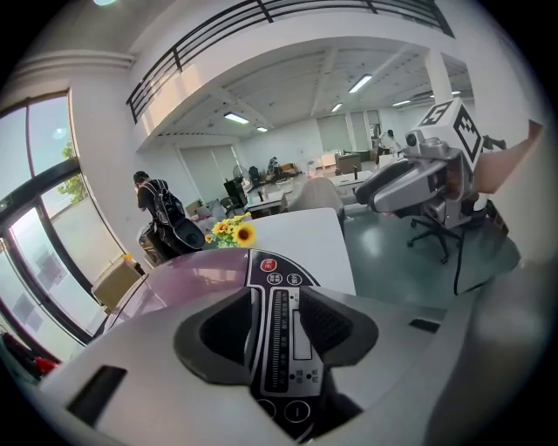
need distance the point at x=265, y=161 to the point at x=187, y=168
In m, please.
3.304 metres.
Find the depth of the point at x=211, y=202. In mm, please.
3325 millimetres.
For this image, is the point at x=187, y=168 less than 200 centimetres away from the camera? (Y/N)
N.
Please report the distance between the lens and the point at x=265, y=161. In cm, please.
546.8 centimetres.
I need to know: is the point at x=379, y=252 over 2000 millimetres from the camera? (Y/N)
N.
